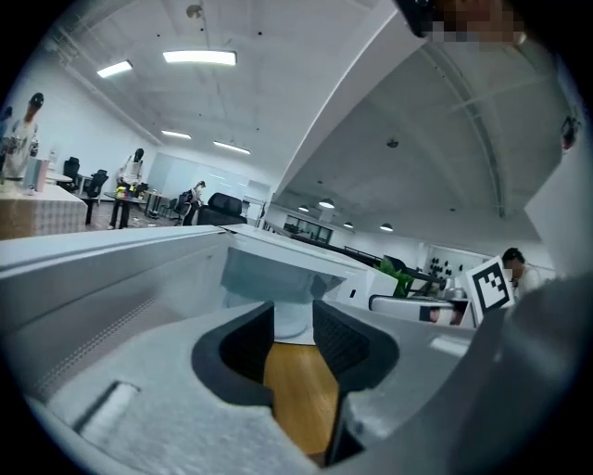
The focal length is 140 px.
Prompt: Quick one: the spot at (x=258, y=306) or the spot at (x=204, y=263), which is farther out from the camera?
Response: The spot at (x=204, y=263).

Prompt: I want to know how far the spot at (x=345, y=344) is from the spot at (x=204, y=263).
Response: 20.4 cm.

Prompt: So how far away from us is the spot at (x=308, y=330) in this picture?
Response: 33.0 cm.

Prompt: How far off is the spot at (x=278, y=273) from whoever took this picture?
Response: 53.9 cm.

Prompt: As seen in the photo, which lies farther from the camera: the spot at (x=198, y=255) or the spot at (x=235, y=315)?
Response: The spot at (x=198, y=255).

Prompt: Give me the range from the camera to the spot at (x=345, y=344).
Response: 6.3 cm.

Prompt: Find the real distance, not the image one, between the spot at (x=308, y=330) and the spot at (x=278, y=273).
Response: 25.5 cm.

